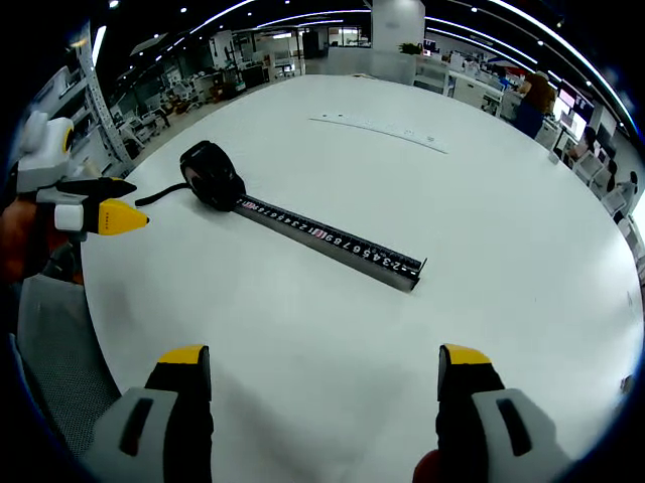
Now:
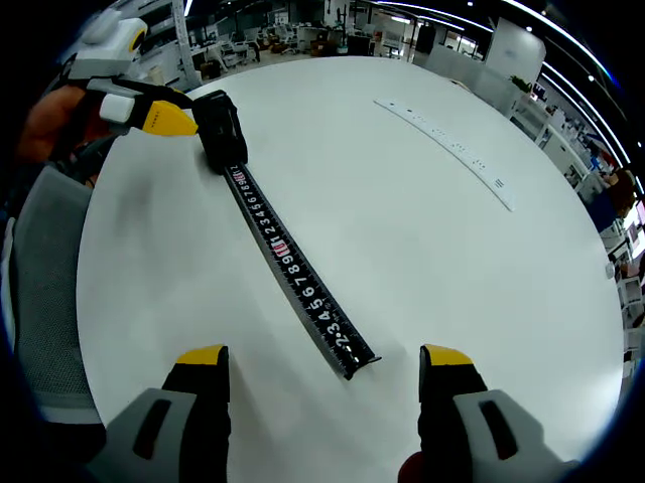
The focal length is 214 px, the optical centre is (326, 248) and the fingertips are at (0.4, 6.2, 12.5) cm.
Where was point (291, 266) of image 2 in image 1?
[334, 240]
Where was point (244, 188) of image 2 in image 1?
[260, 210]
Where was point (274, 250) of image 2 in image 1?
[316, 235]
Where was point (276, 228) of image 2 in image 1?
[307, 224]
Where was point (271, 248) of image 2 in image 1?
[313, 235]
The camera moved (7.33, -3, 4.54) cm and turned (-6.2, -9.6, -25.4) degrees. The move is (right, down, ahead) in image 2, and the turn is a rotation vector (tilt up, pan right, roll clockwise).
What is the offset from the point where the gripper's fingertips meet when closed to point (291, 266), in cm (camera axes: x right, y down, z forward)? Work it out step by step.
Match in image 1: (334, 240)
Lens distortion: small
With the camera's turn undone = (334, 240) rotated by (6.2, 9.6, 25.4) degrees = (377, 229)
Parallax in x = 377 - 291 = 86 px
Pixels from centre = 377 - 326 = 51 px
Depth = (focal length * move right - pixels from centre * move ahead) / parallax = (214 * 7.33 - 51 * 4.54) / 86 = (1568.62 - 231.54) / 86 = 1337.08 / 86 = 15.5 cm
Right of the camera = (x - centre x) * depth / focal length = (291 - 326) * 15.5 / 214 = -2.5 cm
Down from the camera = (y - centre y) * depth / focal length = (266 - 248) * 15.5 / 214 = 1.3 cm
From the fingertips = (right, down, depth) - fingertips = (-2.5, 1.3, 15.5) - (0.4, 6.2, 12.5) = (-2.9, -4.9, 3.0) cm
Would closing now pinch that exact spot? no
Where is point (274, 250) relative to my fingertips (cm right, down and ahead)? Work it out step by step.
Match in image 1: (316, 235)
Lens distortion: small
With the camera's turn undone = (316, 235) rotated by (6.2, 9.6, 25.4) degrees = (363, 217)
Parallax in x = 363 - 274 = 89 px
Pixels from centre = 363 - 326 = 37 px
Depth = (focal length * move right - pixels from centre * move ahead) / parallax = (214 * 7.33 - 37 * 4.54) / 89 = (1568.62 - 167.98) / 89 = 1400.64 / 89 = 15.7 cm
Right of the camera = (x - centre x) * depth / focal length = (274 - 326) * 15.7 / 214 = -3.8 cm
Down from the camera = (y - centre y) * depth / focal length = (250 - 248) * 15.7 / 214 = 0.1 cm
From the fingertips = (right, down, depth) - fingertips = (-3.8, 0.1, 15.7) - (0.4, 6.2, 12.5) = (-4.2, -6.1, 3.2) cm
Would closing now pinch that exact spot? no
